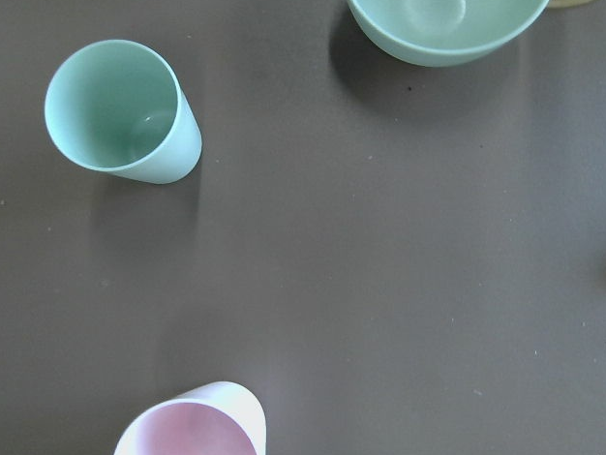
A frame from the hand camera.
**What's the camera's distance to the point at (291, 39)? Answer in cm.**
33.2 cm.

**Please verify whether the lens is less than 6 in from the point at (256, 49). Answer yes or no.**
No

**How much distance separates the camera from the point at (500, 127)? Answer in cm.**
That's 31.6 cm.

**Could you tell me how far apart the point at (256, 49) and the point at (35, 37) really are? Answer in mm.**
It's about 173 mm.

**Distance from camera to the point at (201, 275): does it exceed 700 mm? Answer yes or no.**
No

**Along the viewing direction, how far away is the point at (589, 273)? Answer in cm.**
About 30.2 cm from the camera.

